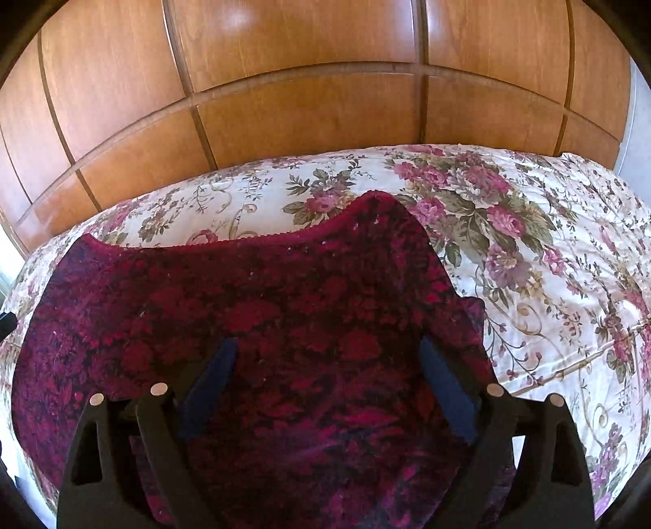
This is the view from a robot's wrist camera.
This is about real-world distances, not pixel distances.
As the crow flies, the point at (446, 122) to the point at (485, 284) is 357 millimetres.
As the crow flies, the point at (436, 108) to the point at (238, 94) is 350 millimetres.
As the crow flies, the point at (369, 98) to the point at (197, 200) is 323 millimetres.
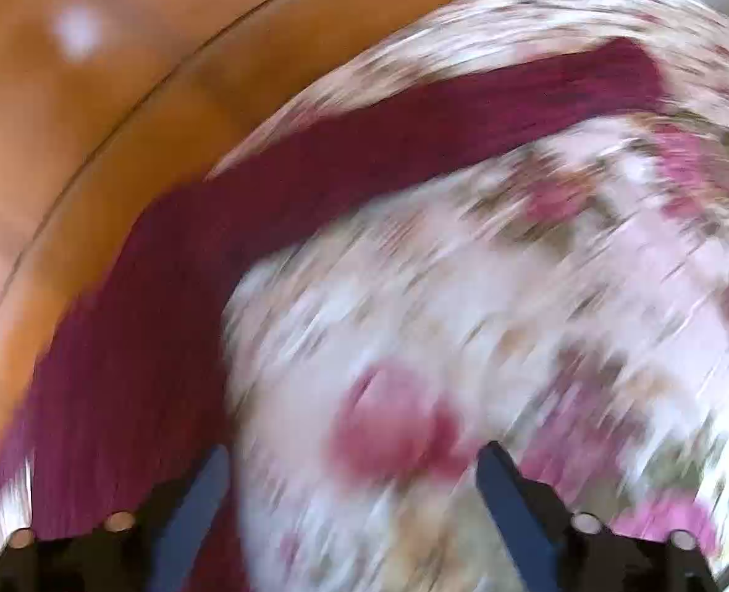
As the crow flies, the point at (377, 219) to the point at (467, 571) is 245 millimetres.
As the crow flies, the point at (189, 362) to the point at (109, 413) is 112 millimetres.
As the crow flies, the point at (328, 273) to the point at (122, 434) is 229 millimetres.
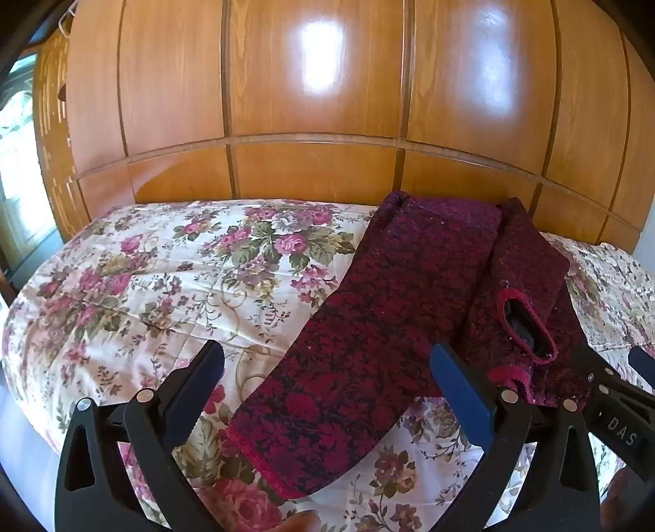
As the crow flies, the point at (501, 224) to the point at (479, 385) is 501 millimetres.
As the crow flies, the point at (493, 396) to the point at (284, 98) is 594 millimetres.
As the crow flies, the point at (387, 441) to the point at (206, 388) is 162 millimetres.
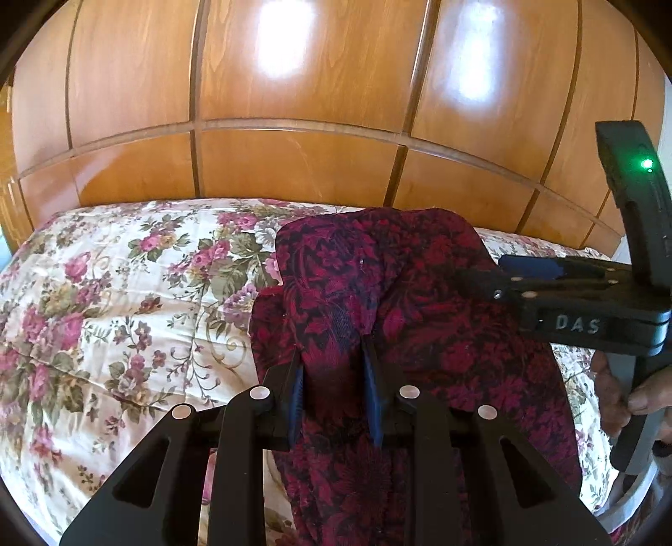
As the crow flies, the point at (446, 203) to the point at (276, 76) is 442 millimetres.
As the crow flies, the point at (254, 426) to the point at (406, 204) is 549 millimetres.
As the crow flies, the point at (432, 423) to the point at (136, 185) is 657 millimetres.
